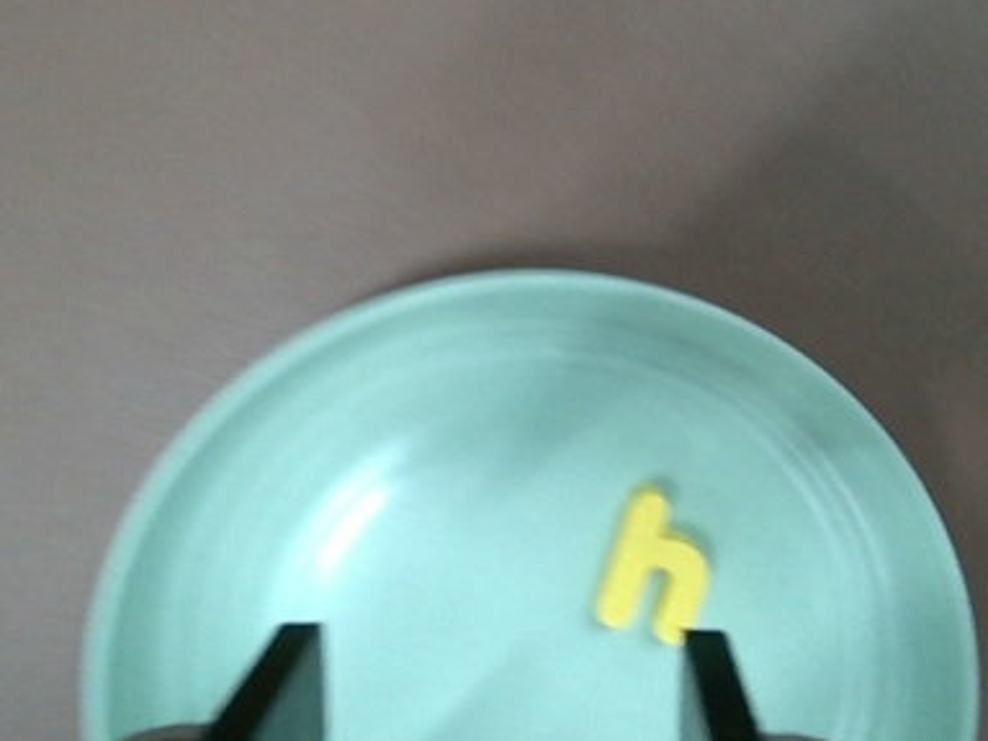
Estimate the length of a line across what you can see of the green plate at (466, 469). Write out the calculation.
True span ≈ 19.2 cm
Opposite edges: (96, 603), (966, 603)
Apparent span = 966 - 96 = 870 px
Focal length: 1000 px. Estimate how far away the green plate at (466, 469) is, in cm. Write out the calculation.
Depth = focal length × true span / apparent span = 1000 × 19.2 / 870 = 22.1 cm
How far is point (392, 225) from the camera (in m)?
0.236
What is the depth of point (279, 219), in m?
0.235
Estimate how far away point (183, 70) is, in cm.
23.1
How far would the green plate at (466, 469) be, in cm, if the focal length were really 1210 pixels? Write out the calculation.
Depth = focal length × true span / apparent span = 1210 × 19.2 / 870 = 26.7 cm
